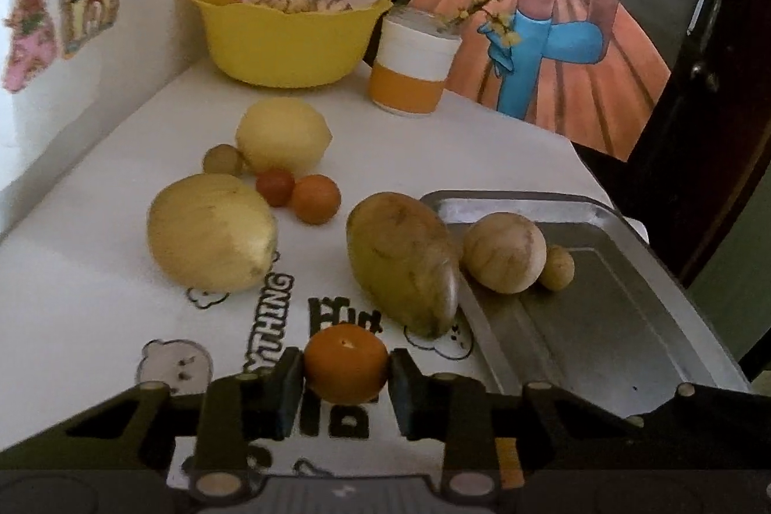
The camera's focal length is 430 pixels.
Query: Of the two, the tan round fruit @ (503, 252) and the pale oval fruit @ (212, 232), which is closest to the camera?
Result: pale oval fruit
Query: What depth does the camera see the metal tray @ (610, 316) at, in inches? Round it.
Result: 10
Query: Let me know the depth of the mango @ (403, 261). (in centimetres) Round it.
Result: 19
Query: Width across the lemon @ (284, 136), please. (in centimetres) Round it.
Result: 6
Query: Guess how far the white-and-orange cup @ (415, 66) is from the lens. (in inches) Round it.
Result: 15
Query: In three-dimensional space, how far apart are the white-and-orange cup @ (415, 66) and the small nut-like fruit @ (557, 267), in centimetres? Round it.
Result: 24
